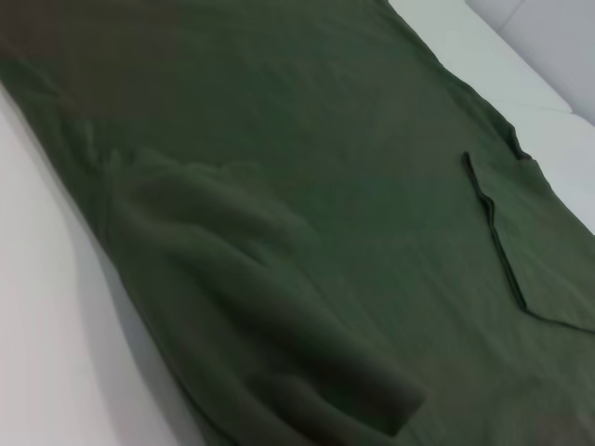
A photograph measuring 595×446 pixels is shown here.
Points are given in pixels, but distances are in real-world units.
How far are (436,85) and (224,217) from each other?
38.9 cm

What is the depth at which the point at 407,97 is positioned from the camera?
0.541 metres

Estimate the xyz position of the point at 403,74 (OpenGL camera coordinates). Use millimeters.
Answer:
(113, 154, -575)

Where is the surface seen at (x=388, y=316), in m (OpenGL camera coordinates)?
(0.054, -0.050, -0.314)

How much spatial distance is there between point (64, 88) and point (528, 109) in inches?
23.41

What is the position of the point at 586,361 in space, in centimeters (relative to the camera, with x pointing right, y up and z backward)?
(19.6, -9.0, -38.1)

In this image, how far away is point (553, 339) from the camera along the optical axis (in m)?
0.379

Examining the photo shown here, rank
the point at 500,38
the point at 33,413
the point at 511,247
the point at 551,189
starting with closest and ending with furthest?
the point at 33,413
the point at 511,247
the point at 551,189
the point at 500,38

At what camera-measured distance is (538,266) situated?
434mm

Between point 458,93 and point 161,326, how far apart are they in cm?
47.3

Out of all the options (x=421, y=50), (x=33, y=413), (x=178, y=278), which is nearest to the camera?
(x=33, y=413)

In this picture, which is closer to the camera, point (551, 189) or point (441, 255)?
point (441, 255)

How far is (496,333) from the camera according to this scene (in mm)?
354

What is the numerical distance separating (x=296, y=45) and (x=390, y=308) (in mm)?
278

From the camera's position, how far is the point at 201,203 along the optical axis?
28.8 centimetres

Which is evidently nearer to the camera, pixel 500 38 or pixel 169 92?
pixel 169 92

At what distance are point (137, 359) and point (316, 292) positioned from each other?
104mm

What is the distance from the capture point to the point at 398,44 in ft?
2.073

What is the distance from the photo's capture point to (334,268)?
0.317 m

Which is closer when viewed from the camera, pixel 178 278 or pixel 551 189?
pixel 178 278

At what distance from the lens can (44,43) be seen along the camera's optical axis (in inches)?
12.87

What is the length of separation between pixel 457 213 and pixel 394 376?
19.9 centimetres

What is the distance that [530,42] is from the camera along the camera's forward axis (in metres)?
0.888
